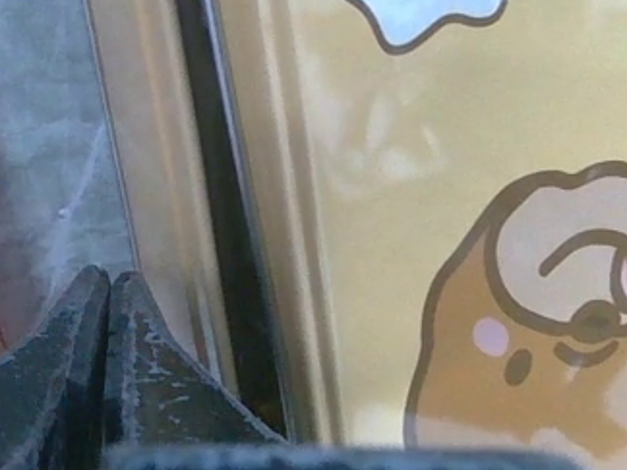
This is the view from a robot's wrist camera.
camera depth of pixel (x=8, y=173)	16.7 centimeters
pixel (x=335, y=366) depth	11.9 centimeters
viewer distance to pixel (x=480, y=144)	12.4 centimeters
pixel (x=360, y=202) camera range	11.5 centimeters
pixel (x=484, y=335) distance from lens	13.4 centimeters
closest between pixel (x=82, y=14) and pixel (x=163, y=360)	Pixel (x=163, y=360)
